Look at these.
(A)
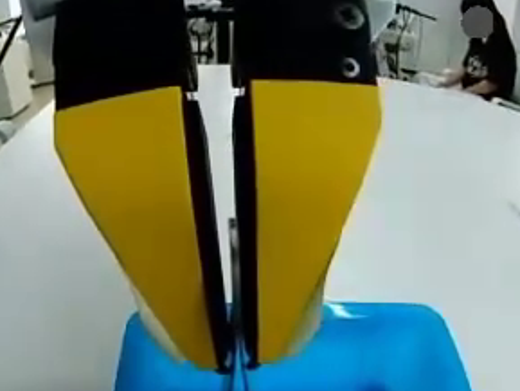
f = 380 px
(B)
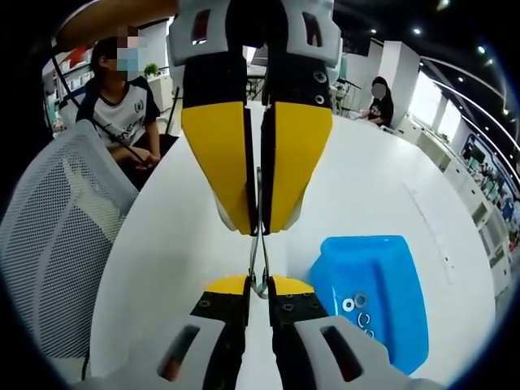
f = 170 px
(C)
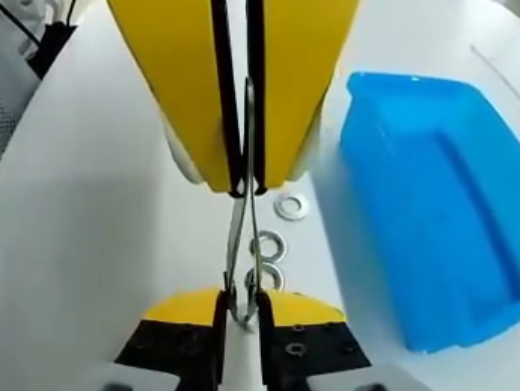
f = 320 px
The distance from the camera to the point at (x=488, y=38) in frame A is 1771 millimetres.
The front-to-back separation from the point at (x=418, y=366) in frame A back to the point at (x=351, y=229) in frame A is 133 millimetres.
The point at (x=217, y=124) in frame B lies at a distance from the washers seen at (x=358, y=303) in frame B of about 211 millimetres.
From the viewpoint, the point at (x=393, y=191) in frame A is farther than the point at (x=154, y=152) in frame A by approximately 266 millimetres.
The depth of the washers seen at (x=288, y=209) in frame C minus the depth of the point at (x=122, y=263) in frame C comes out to 32 millimetres.
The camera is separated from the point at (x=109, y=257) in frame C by 154 millimetres.
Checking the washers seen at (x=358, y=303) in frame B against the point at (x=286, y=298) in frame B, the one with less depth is the point at (x=286, y=298) in frame B.
